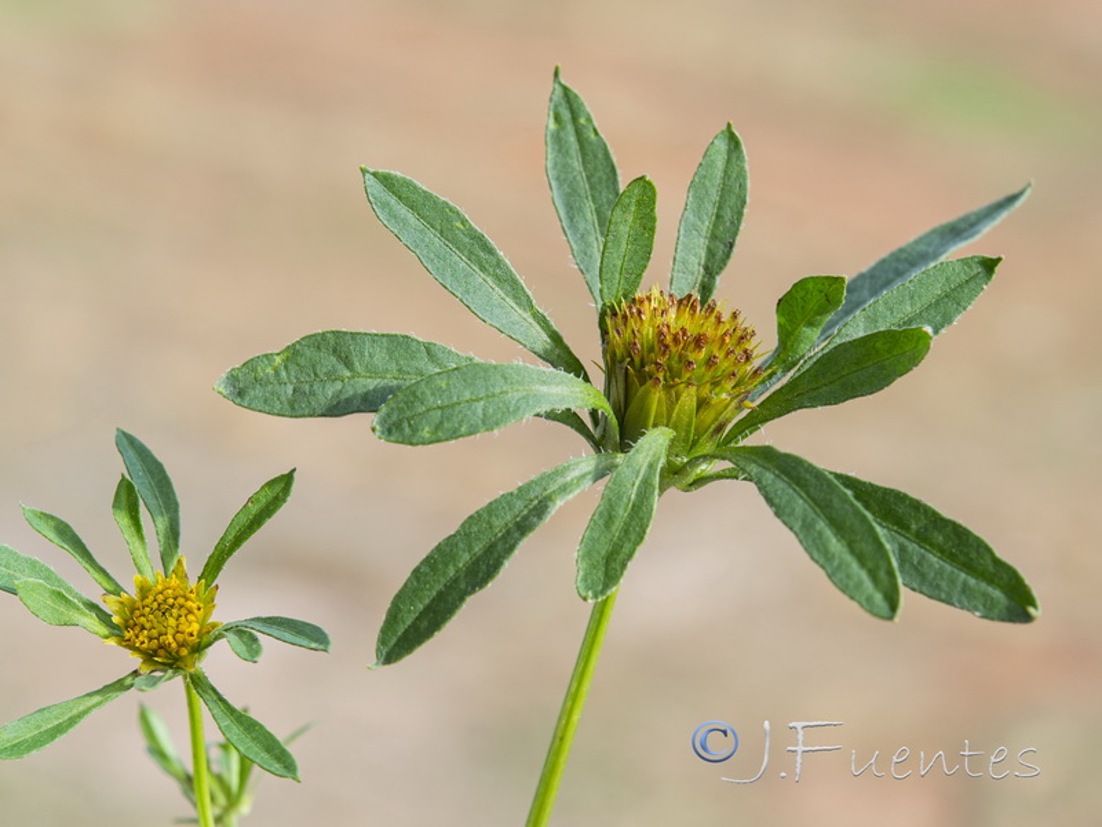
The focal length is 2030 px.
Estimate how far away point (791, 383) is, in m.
0.171
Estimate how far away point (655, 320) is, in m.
0.174
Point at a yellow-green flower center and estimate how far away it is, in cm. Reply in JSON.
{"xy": [678, 367], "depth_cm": 17.1}
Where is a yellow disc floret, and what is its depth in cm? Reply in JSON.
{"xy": [164, 620], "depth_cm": 17.3}
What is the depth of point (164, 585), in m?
0.177
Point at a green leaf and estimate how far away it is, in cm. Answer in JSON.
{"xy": [334, 372], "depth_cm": 16.1}
